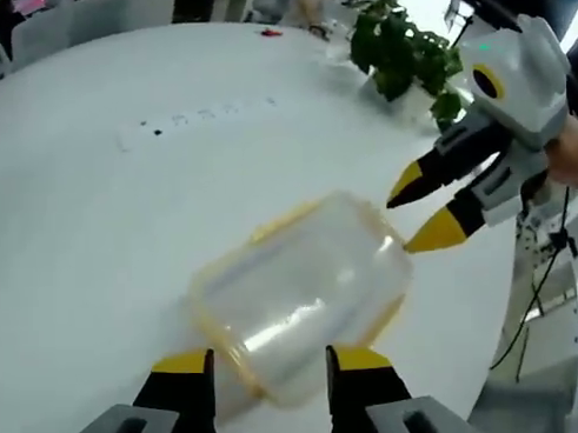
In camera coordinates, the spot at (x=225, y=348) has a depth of 7.4 inches.
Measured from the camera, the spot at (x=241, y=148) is 12.9 inches away.
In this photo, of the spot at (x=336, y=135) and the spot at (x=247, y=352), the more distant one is the spot at (x=336, y=135).
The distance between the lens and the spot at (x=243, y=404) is 6.4 inches.
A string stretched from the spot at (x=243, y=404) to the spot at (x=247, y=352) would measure 1.9 inches.
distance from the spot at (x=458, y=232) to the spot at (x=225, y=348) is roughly 8.1 inches
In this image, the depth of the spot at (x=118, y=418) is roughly 1.6 inches.
